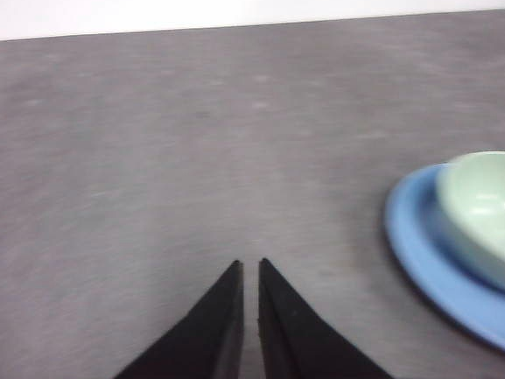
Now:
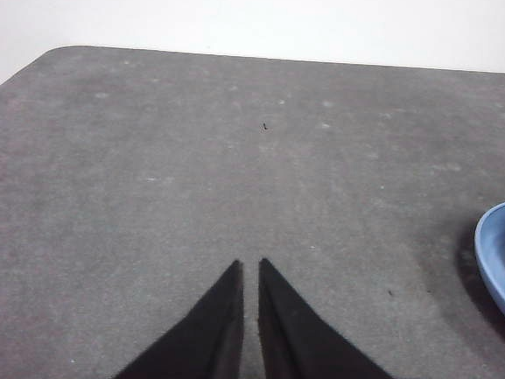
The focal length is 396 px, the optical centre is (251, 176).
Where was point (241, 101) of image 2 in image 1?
[176, 88]
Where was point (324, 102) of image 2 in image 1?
[256, 76]
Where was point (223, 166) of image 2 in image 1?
[167, 168]
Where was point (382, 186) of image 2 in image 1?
[315, 166]
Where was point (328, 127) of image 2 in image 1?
[263, 106]
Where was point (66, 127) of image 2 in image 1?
[4, 148]
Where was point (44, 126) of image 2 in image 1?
out of view
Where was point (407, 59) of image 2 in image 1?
[335, 12]
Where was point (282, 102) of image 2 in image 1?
[216, 83]
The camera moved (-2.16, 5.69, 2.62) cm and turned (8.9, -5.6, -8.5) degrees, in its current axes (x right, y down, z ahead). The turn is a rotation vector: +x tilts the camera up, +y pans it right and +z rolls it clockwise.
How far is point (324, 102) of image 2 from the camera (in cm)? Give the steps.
In image 1: (256, 76)
Lens distortion: small
Without the rotation = (256, 76) rotated by (-8.9, 5.6, 8.5) degrees = (304, 143)
Disparity in y = 143 - 102 = 41 px
Pixels from centre = 143 - 176 = -33 px
Depth = (focal length * move down - pixels from centre * move ahead) / disparity = (396 * 5.69 - (-33) * 2.62) / 41 = (2253.24 - (-86.46)) / 41 = 2339.7 / 41 = 57.1 cm
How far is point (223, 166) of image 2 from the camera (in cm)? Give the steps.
In image 1: (167, 168)
Lens distortion: small
Without the rotation = (167, 168) rotated by (-8.9, 5.6, 8.5) degrees = (204, 220)
Disparity in y = 220 - 166 = 54 px
Pixels from centre = 220 - 176 = 44 px
Depth = (focal length * move down - pixels from centre * move ahead) / disparity = (396 * 5.69 - 44 * 2.62) / 54 = (2253.24 - 115.28) / 54 = 2137.96 / 54 = 39.6 cm
